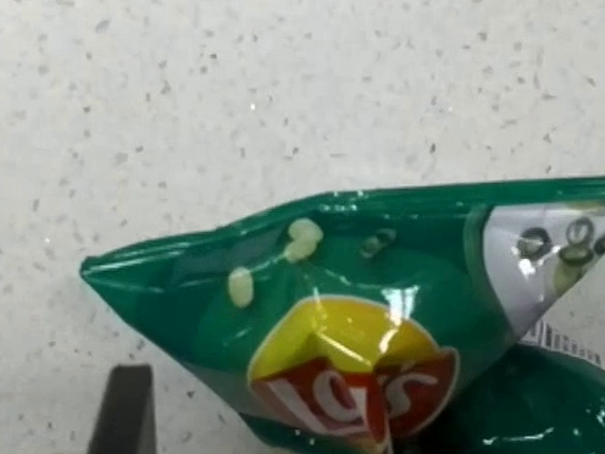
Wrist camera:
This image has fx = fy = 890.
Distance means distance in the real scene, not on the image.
distance from pixel (277, 60) to pixel (526, 7) is roughly 7.4 cm
distance from pixel (531, 162) to pixel (127, 7) is roughly 12.7 cm
distance from pixel (471, 302) to pixel (228, 20) is roughly 11.4 cm
